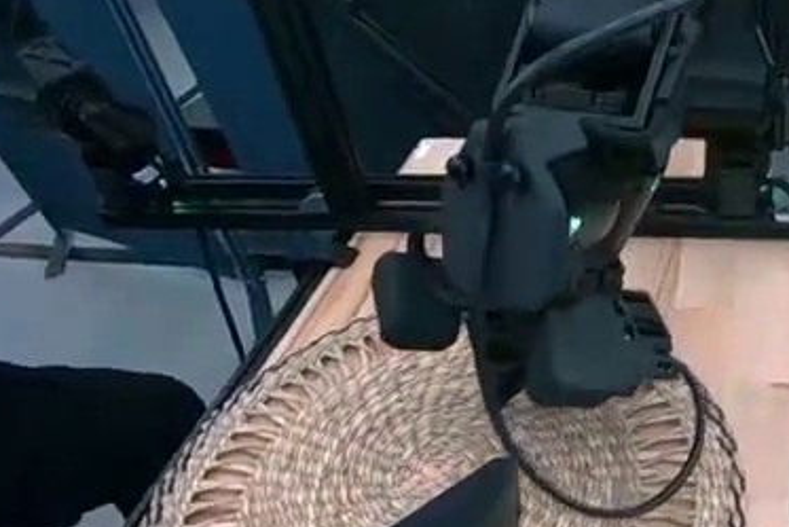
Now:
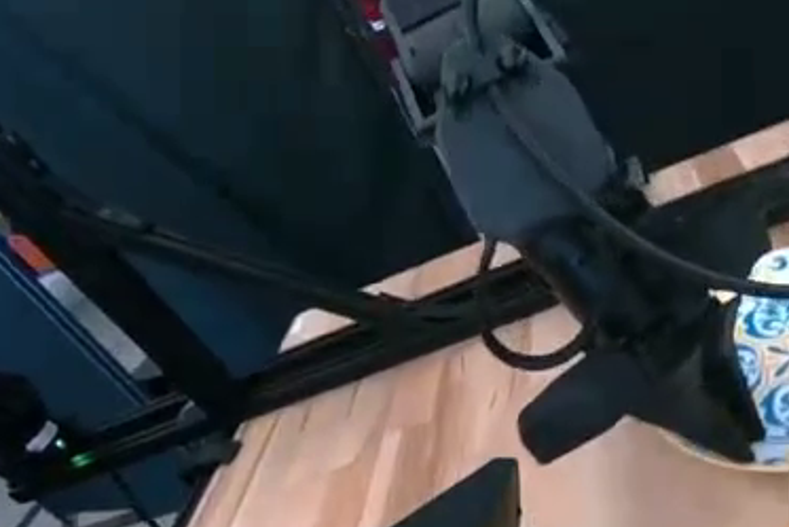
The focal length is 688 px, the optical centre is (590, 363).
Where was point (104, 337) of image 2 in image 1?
[170, 71]
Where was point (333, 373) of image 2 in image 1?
hidden
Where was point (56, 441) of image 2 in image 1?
[160, 179]
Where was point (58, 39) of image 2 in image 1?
out of view
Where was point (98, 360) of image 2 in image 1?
[157, 93]
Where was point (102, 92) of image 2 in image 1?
out of view
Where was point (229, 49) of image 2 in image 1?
out of view
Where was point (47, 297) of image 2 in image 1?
[127, 8]
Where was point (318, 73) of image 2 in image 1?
out of view
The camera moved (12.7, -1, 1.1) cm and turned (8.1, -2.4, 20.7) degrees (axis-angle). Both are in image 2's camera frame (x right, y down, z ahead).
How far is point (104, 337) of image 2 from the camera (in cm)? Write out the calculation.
Same point in image 1: (170, 71)
Lens distortion: small
With the camera's turn undone = (170, 71) rotated by (-8.1, 2.4, -20.7) degrees = (166, 333)
Shift in x = 166 − 104 = 62 px
Pixels from centre = 166 − 590 = -424 px
Depth = (focal length × move right − pixels from centre × move ahead) ÷ shift = (688 × 12.7 − (-424) × 1.1) ÷ 62 = (8737.6 − (-466.4)) ÷ 62 = 9204 ÷ 62 = 148.5 cm
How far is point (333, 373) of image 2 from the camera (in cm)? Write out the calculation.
Same point in image 1: hidden, so can't triangulate
Estimated depth ≈ 64.3 cm
